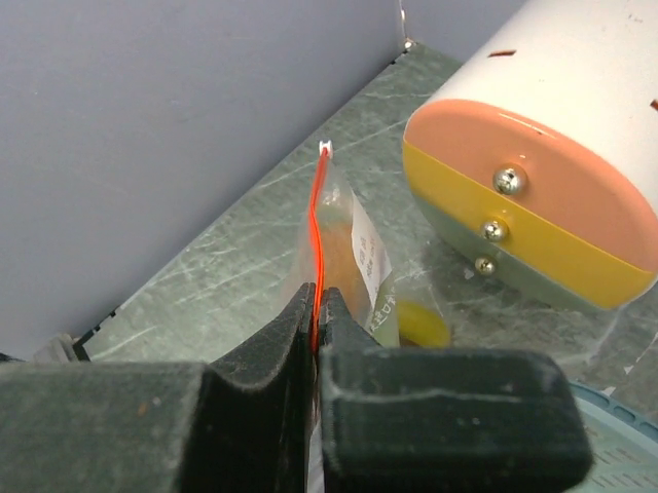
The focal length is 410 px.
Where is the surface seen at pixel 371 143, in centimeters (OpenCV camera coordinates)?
(5.2, -14.9, 60.1)

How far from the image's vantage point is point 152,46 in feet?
1.424

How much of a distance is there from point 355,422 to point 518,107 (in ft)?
0.911

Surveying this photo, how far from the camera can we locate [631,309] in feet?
1.381

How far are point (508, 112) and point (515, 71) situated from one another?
1.64 inches

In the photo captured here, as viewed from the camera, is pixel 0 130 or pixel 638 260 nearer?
pixel 638 260

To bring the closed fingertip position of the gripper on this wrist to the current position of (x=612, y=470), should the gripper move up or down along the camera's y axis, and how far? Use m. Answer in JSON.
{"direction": "down", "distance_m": 0.150}

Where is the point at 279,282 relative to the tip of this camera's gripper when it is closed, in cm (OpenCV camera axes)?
(-7.3, 3.5, 38.8)

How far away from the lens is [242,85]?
1.759 ft

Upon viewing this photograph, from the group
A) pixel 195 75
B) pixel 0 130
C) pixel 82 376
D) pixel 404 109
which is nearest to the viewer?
pixel 82 376

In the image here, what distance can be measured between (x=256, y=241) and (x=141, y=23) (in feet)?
0.955

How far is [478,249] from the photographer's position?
1.385 ft

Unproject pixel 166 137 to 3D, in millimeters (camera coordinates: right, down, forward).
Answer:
(-215, -134, 506)

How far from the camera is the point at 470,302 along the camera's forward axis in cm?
46.5

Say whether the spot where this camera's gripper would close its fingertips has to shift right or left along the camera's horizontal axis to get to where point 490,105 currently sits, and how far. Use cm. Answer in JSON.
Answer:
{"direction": "right", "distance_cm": 10.7}

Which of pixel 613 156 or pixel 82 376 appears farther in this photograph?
pixel 613 156

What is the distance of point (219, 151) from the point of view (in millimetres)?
576

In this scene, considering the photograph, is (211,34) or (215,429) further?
(211,34)

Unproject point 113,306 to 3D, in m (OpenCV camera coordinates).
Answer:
(-0.342, 0.097, 0.616)

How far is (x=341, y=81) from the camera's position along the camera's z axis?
65.6 centimetres

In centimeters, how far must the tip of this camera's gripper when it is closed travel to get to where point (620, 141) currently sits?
21.1

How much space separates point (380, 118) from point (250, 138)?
19.9 centimetres

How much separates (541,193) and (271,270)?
35.8cm

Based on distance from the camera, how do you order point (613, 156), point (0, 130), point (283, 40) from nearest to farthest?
point (613, 156), point (0, 130), point (283, 40)

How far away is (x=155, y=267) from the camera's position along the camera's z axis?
24.49 inches

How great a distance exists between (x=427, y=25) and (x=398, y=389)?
2.335 feet

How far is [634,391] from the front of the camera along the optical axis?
1.278 ft
